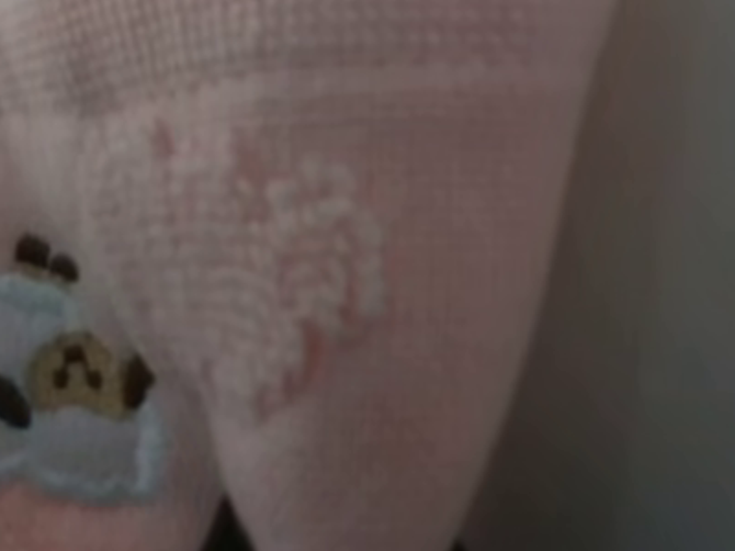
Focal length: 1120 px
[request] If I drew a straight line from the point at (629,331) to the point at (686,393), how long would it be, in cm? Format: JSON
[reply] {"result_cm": 0.9}
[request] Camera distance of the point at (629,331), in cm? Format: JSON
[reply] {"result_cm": 12.2}
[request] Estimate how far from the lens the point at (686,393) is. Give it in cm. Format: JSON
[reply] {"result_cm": 11.9}
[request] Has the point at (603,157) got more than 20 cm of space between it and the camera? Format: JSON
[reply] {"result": false}
